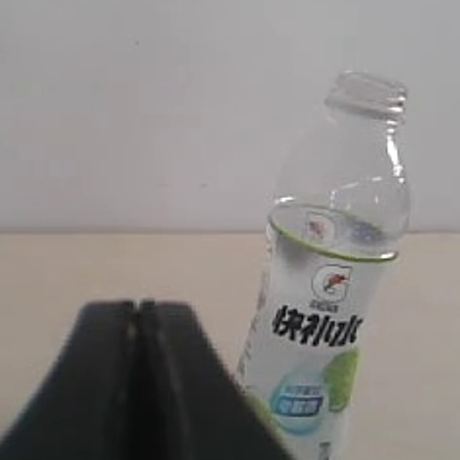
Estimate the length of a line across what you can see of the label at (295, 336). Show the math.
Real span ≈ 5.7 cm
Edge pixels: (251, 325), (360, 352)
Apparent span = √((360 - 251)² + (352 - 325)²) = 112 px
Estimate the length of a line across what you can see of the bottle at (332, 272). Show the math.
Real span ≈ 5.5 cm
Edge pixels: (269, 254), (376, 285)
Apparent span = √((376 - 269)² + (285 - 254)²) = 111 px
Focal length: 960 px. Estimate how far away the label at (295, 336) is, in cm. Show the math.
Depth = focal length · real span / apparent span = 960 · 5.7 / 112 = 48.9 cm
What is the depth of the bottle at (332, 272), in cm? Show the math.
Depth = focal length · real span / apparent span = 960 · 5.5 / 111 = 47.6 cm
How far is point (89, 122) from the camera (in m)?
0.753
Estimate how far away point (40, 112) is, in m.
0.733
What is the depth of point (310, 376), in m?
0.496
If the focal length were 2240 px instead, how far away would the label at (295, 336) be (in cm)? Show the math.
Depth = focal length · real span / apparent span = 2240 · 5.7 / 112 = 114.0 cm
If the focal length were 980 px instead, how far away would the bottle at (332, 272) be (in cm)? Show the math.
Depth = focal length · real span / apparent span = 980 · 5.5 / 111 = 48.6 cm
